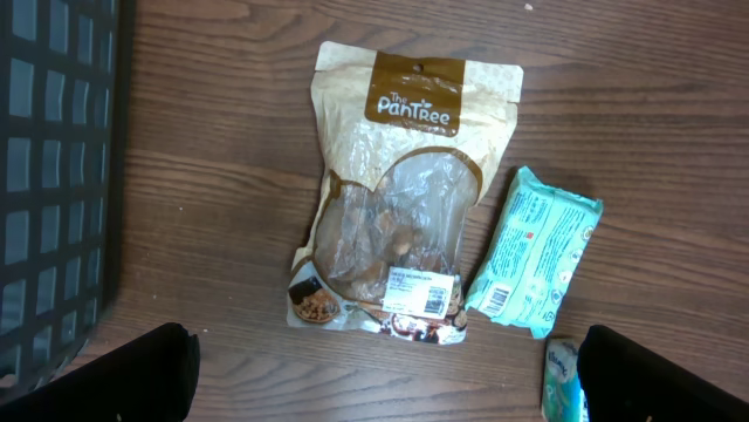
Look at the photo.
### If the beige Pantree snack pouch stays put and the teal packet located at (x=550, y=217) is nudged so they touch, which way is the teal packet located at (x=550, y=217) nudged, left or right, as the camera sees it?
Left

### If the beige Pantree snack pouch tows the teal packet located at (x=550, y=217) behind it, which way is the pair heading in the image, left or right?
Left

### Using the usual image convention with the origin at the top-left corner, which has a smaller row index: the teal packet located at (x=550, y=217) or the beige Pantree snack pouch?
The beige Pantree snack pouch

